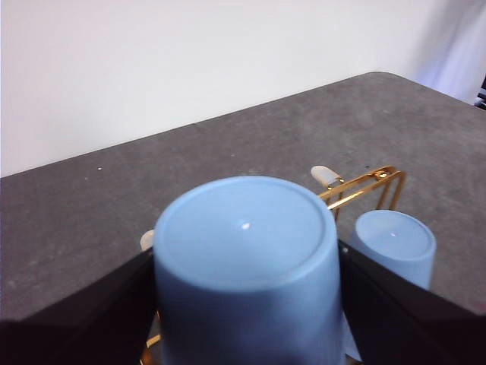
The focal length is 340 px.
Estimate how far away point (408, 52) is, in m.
0.943
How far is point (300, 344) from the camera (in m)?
0.096
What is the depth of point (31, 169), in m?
0.556
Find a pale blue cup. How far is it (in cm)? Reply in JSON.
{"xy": [245, 247], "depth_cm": 9.8}
